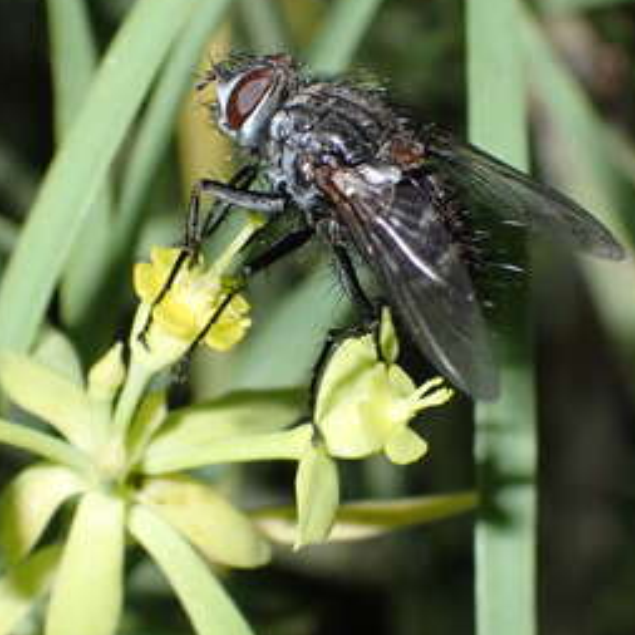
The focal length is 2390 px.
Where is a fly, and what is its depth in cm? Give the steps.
Position in the image: (377, 199)
Endpoints: (212, 79), (618, 259)
Span in the image = √((618 − 212)² + (259 − 79)²) = 444 px
Physical span ≈ 1.3 cm
Depth = focal length × physical span ÷ span in the image = 2390 × 1.3 ÷ 444 = 7.0 cm
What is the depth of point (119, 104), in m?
0.058
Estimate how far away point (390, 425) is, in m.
0.058
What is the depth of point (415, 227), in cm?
6.7
